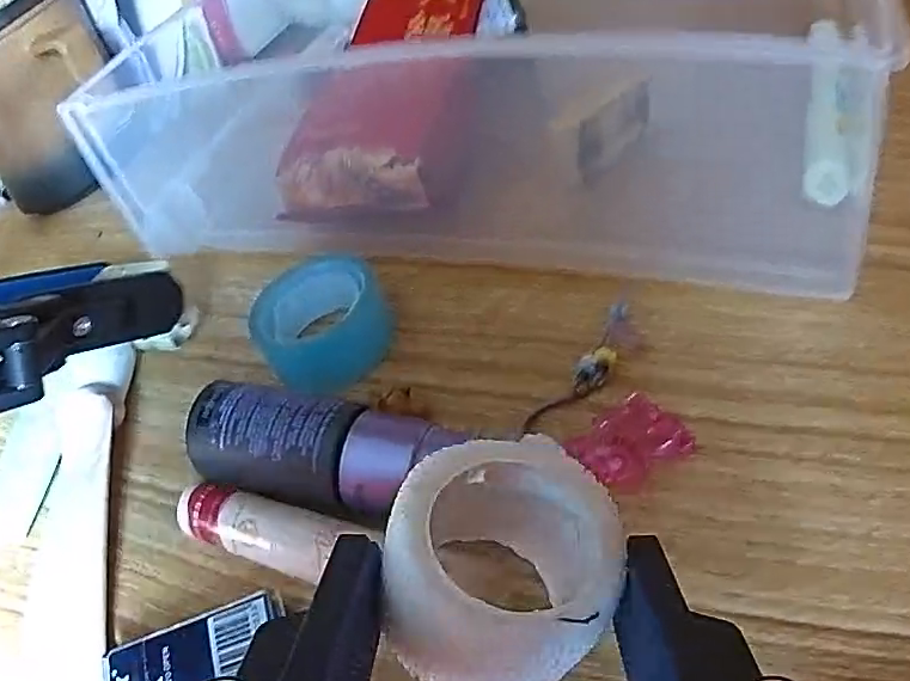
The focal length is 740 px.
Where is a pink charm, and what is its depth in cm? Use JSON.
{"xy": [630, 449], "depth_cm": 16.1}
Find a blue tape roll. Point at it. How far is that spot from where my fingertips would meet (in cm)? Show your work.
Where the fingertips would meet: at (497, 580), depth ≈ 12.9 cm
Blue tape roll: at (323, 320), depth ≈ 21.0 cm
Forward = object depth − fingertip depth = 21.0 − 12.9 = 8.1 cm
Right of the fingertips ≈ -5.0 cm
Down from the fingertips ≈ -5.3 cm
Distance = √(forward² + right² + down²) = √(8.1² + (-5.0)² + (-5.3)²) = 10.9 cm
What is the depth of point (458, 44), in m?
0.157
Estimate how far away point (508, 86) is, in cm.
15.9
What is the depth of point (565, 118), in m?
0.162
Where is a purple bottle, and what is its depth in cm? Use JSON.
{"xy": [313, 449], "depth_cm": 15.4}
